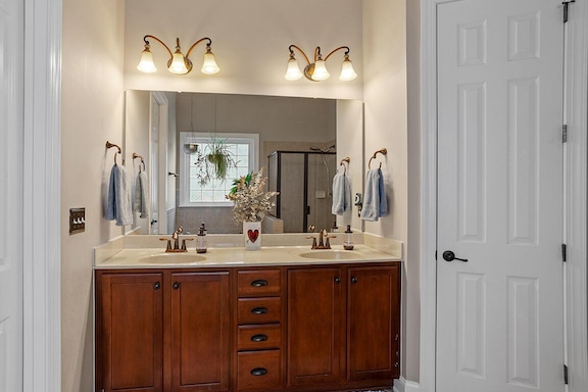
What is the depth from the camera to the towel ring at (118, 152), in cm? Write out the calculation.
Edge pixels: (105, 144), (116, 160)
Real span parallel to the image plane: about 13.2 cm
Apparent span = sqrt((116 - 105)^2 + (160 - 144)^2) = 19 px
Focal length: about 350 px
Depth = focal length * real span / apparent span = 350 * 13.2 / 19 = 243.2 cm
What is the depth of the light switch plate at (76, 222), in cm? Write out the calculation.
Edge pixels: (77, 207), (76, 233)
Real span parallel to the image plane: about 13.4 cm
Apparent span = sqrt((77 - 76)^2 + (233 - 207)^2) = 26 px
Depth = focal length * real span / apparent span = 350 * 13.4 / 26 = 180.4 cm
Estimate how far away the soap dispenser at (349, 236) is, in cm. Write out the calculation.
Edge pixels: (348, 224), (348, 250)
Real span parallel to the image plane: about 20.4 cm
Apparent span = 250 - 224 = 26 px
Depth = focal length * real span / apparent span = 350 * 20.4 / 26 = 274.6 cm
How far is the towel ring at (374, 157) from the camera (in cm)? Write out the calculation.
Edge pixels: (367, 165), (386, 149)
Real span parallel to the image plane: about 18.8 cm
Apparent span = sqrt((386 - 367)^2 + (165 - 149)^2) = 25 px
Depth = focal length * real span / apparent span = 350 * 18.8 / 25 = 263.2 cm
